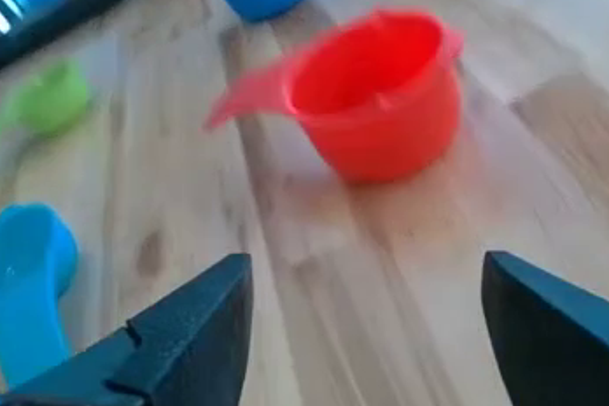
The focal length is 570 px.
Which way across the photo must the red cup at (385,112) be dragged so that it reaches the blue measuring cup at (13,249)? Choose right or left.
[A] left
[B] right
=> [A] left
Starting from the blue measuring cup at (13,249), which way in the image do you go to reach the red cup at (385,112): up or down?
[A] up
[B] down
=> [A] up
